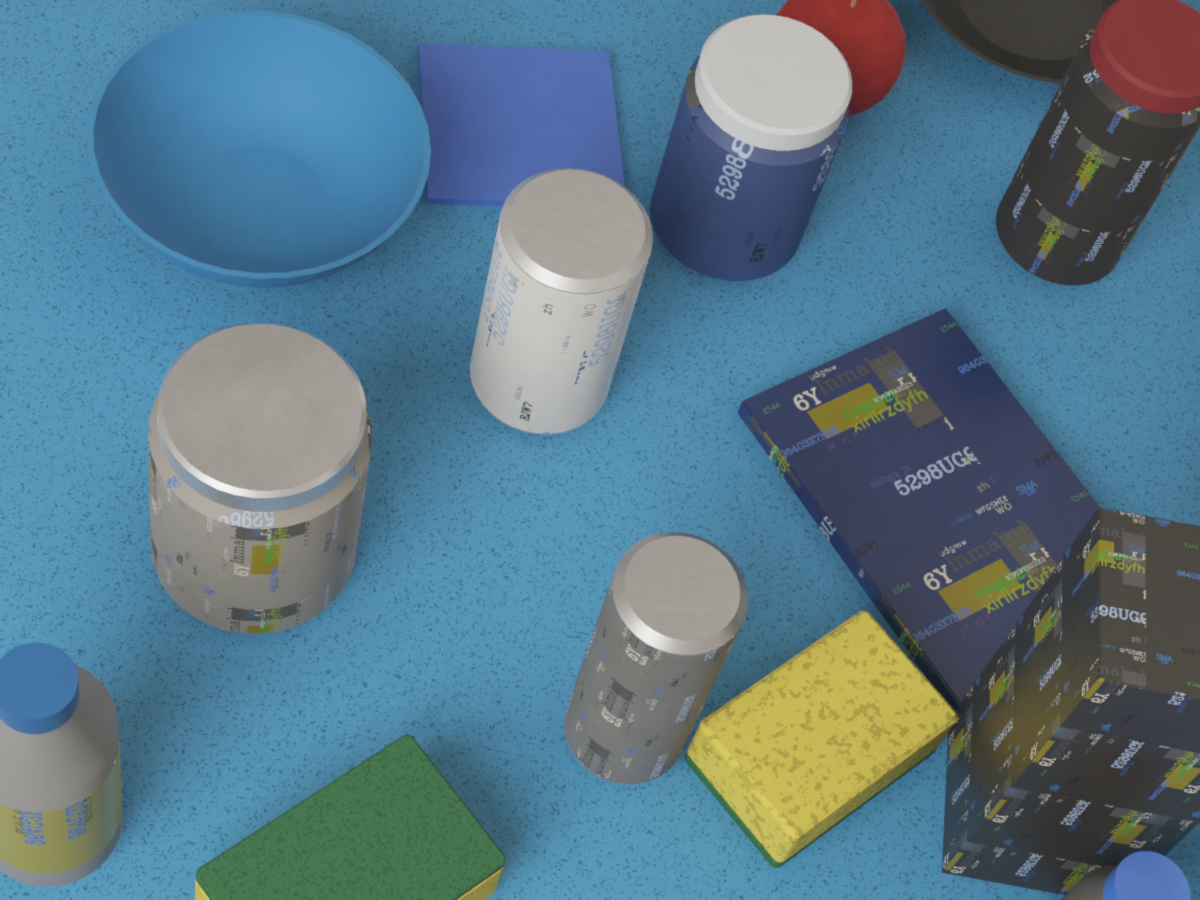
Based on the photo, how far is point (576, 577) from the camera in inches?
39.61

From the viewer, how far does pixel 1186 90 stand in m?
1.013

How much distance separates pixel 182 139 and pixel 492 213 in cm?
15.4

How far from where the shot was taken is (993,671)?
93.9 cm

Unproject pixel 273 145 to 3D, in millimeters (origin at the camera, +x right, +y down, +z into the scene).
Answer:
(-160, -149, 1099)

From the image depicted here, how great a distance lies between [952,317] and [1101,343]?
0.081 meters

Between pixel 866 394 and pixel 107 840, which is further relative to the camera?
pixel 866 394

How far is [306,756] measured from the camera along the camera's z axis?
941 mm

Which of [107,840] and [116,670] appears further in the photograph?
[116,670]

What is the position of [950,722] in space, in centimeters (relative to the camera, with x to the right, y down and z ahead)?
(14.9, 11.6, 95.7)

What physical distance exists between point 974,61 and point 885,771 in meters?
0.444

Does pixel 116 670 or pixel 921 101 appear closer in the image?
pixel 116 670

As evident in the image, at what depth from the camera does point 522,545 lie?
1.010m

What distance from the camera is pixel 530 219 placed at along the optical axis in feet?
3.124

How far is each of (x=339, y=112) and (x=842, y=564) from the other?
0.329m

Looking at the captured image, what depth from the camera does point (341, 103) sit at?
3.595ft

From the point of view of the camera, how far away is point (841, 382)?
107.2 cm
